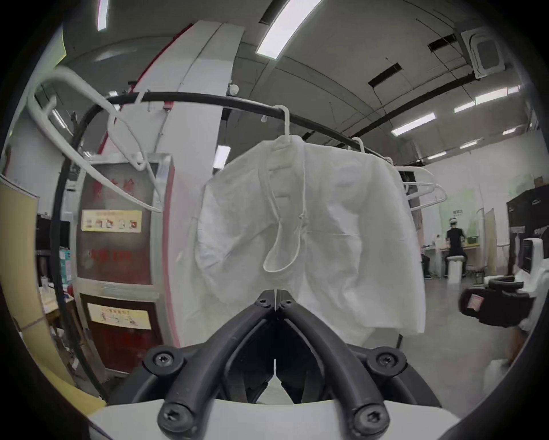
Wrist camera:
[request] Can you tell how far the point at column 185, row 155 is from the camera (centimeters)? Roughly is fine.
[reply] about 106 centimeters
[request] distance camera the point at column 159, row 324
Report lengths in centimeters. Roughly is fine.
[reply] about 65 centimeters
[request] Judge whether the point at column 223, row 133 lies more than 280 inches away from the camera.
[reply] nope
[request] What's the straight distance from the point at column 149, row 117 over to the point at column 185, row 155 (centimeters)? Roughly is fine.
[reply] about 56 centimeters
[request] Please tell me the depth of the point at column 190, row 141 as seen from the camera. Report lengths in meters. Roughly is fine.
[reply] about 1.09 meters
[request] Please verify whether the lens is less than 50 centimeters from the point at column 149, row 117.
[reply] nope
